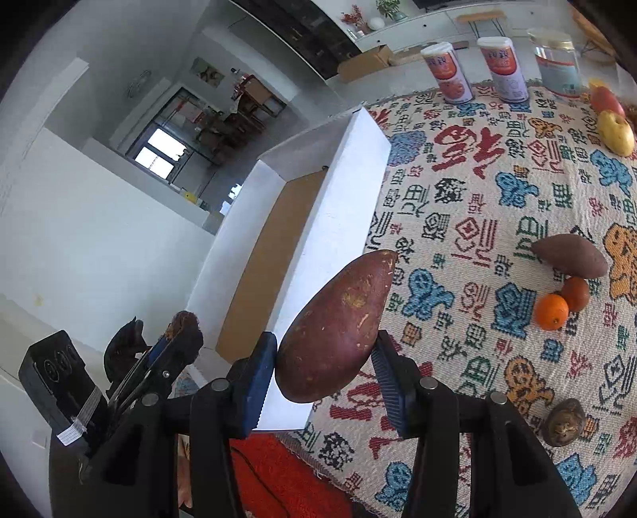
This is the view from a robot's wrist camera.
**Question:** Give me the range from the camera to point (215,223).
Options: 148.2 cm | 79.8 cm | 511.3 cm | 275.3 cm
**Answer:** 275.3 cm

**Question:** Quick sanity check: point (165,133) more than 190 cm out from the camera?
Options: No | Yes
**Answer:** Yes

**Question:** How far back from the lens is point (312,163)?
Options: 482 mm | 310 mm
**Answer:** 482 mm

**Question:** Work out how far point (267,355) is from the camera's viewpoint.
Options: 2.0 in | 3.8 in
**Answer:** 3.8 in

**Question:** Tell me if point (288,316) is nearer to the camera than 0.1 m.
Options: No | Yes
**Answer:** No

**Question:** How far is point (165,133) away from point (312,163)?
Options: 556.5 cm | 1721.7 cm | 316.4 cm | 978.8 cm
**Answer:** 556.5 cm

